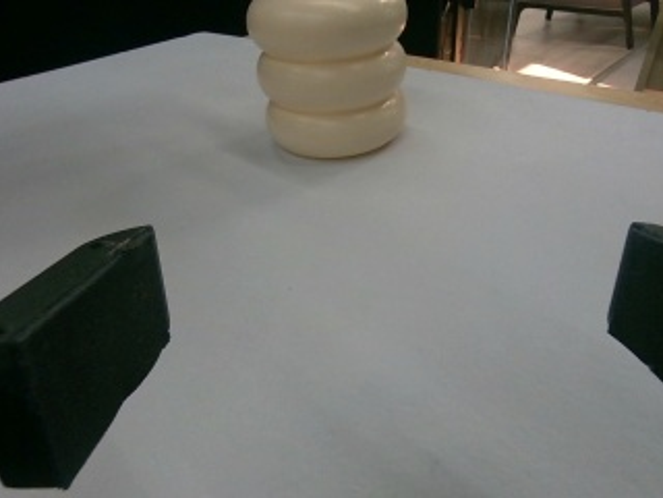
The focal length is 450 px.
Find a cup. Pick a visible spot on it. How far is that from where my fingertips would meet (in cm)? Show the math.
Where the fingertips would meet: pixel (391, 275), depth ≈ 11.2 cm
Cup: pixel (332, 73), depth ≈ 27.4 cm
Ahead = object depth − fingertip depth = 27.4 − 11.2 = 16.2 cm
Right of the fingertips ≈ -2.3 cm
Down from the fingertips ≈ -11.3 cm
Distance = √(ahead² + right² + down²) = √(16.2² + (-2.3)² + (-11.3)²) = 19.9 cm
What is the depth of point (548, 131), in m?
0.329
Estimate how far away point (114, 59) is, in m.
0.578
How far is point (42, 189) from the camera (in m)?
0.306
